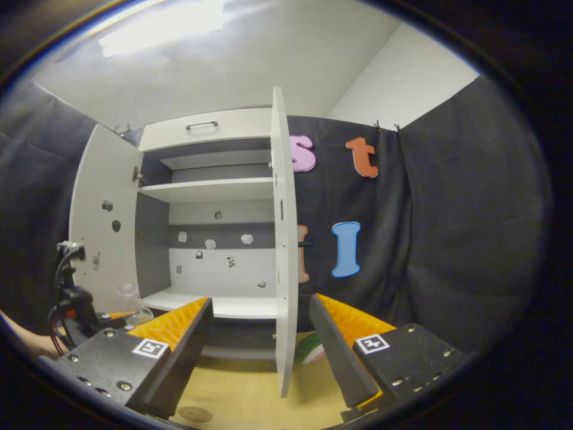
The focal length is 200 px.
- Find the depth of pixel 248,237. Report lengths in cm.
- 82.4 cm
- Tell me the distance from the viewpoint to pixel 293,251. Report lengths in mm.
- 277 mm
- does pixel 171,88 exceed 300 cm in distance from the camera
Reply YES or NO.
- NO
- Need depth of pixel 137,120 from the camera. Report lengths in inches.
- 73.7 in
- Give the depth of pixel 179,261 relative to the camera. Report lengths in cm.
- 75.8 cm
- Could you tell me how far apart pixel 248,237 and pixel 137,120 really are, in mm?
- 2826 mm
